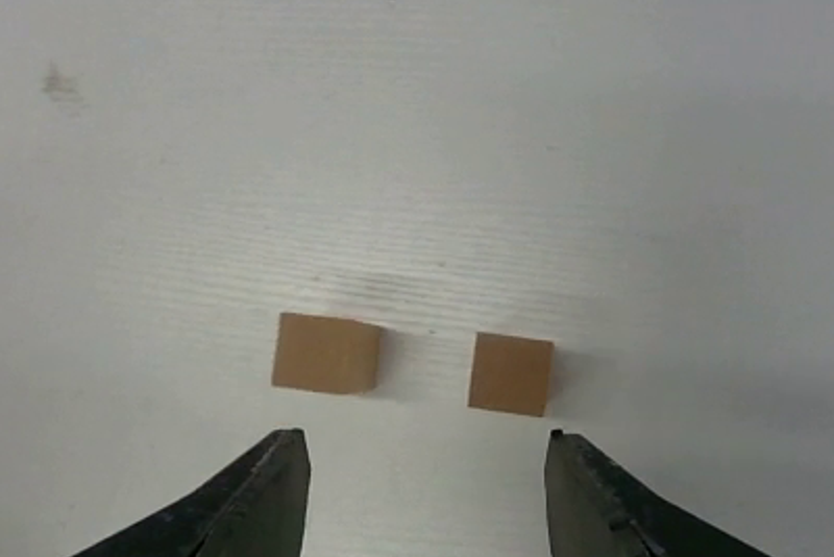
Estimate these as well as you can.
> From the camera's view, which of the two is not the leftmost: the tan block at [326, 353] or the darker brown block at [509, 368]?
the darker brown block
> Horizontally in the camera view, the space between the tan block at [326, 353] and the darker brown block at [509, 368] lies on which side of the tan block at [326, 353], right or left?
right
